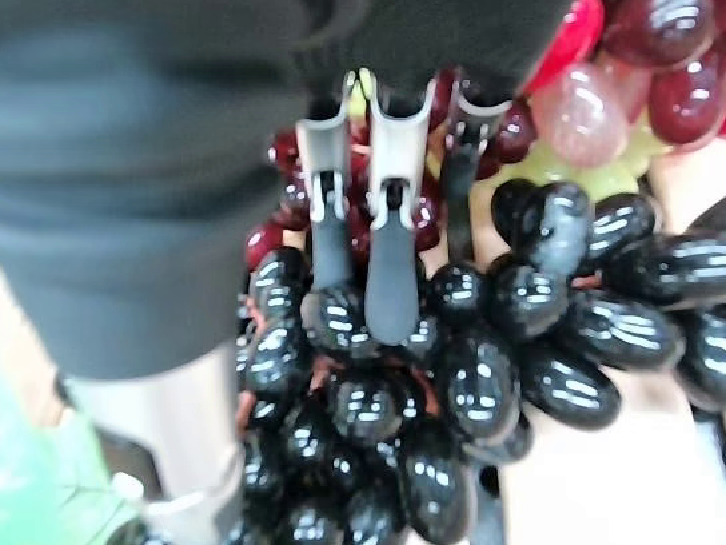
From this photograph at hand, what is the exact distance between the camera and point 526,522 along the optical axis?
0.459ft

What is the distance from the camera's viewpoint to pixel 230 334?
0.06 m

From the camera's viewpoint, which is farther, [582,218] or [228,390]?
[582,218]

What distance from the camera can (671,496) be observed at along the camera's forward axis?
13.5 cm

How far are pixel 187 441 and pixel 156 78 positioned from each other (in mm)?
52

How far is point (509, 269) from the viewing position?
11.9cm

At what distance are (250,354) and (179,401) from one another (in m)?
0.08

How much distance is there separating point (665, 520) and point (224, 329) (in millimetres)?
150

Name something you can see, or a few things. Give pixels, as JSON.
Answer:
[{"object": "black grapes", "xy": [485, 377]}]

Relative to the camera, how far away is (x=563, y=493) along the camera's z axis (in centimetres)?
14.0

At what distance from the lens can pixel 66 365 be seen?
55mm

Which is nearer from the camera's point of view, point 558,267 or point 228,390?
point 228,390

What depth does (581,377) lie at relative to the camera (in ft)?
0.37

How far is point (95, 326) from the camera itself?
51 millimetres

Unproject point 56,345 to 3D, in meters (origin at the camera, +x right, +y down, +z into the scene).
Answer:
(-0.040, 0.010, 0.053)

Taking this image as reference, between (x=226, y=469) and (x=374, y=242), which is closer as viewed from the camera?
(x=226, y=469)

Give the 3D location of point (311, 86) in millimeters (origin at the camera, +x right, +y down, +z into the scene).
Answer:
(-7, -26, 62)

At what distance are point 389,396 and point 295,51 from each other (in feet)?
0.29
